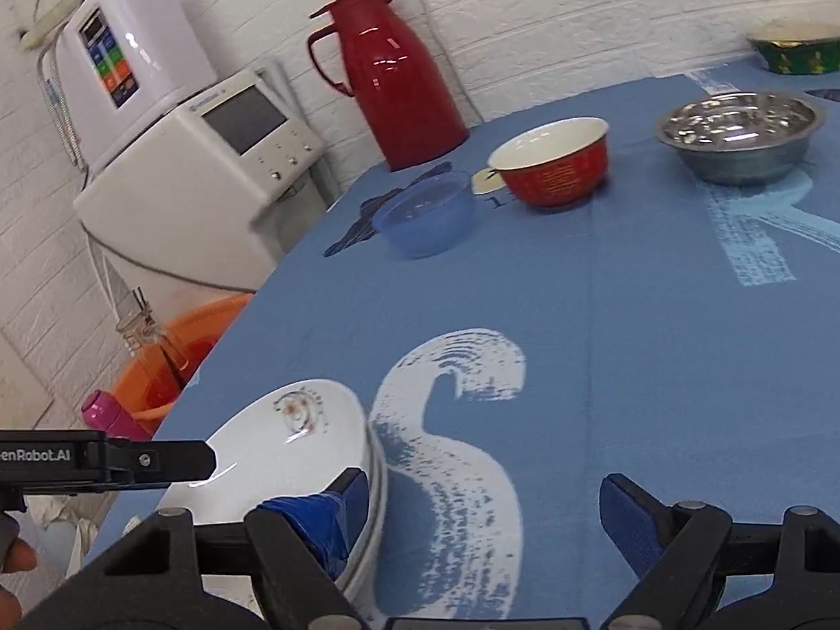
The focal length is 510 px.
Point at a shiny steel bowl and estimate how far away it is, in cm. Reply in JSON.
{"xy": [773, 145], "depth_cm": 29.6}
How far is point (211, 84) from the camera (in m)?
0.689
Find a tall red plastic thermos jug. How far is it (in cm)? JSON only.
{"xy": [395, 84], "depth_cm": 66.9}
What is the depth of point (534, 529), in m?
0.214
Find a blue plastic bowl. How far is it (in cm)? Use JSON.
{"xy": [426, 217], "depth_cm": 41.8}
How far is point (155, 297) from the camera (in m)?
0.860
